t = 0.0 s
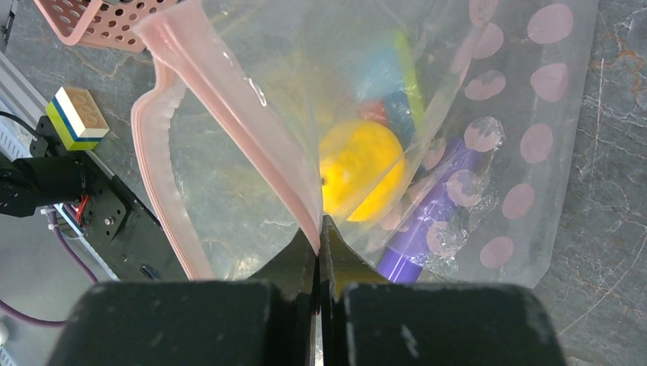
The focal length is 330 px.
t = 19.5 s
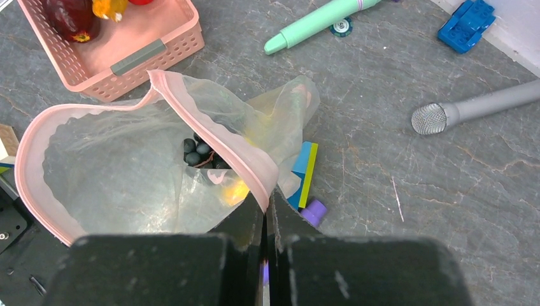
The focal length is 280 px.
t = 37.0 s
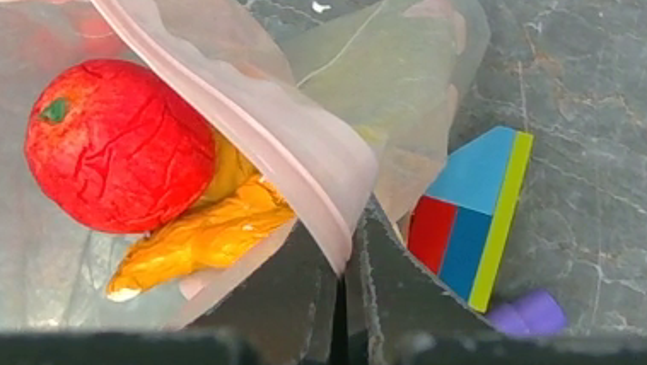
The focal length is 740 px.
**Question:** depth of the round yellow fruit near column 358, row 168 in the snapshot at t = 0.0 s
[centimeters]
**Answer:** Approx. 26.0 cm

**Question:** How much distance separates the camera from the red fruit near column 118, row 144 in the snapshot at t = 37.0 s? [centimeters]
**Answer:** Approx. 26.1 cm

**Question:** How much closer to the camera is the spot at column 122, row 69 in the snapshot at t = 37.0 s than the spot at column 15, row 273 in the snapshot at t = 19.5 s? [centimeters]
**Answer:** 14.0 cm

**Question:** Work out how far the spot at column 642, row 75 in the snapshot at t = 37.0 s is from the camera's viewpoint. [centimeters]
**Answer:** Approx. 41.7 cm

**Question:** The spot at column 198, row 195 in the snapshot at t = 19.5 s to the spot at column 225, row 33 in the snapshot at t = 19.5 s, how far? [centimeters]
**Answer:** Approx. 27.6 cm

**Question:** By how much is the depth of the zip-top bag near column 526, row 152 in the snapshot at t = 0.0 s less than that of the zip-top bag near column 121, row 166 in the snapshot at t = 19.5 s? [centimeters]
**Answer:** 18.0 cm

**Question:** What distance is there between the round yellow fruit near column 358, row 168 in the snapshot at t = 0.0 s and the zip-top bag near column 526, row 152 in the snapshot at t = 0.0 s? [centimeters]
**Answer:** Approx. 13.2 cm

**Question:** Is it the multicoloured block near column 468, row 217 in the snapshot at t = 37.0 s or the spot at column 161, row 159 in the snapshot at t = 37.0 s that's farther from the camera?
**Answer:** The multicoloured block near column 468, row 217 in the snapshot at t = 37.0 s

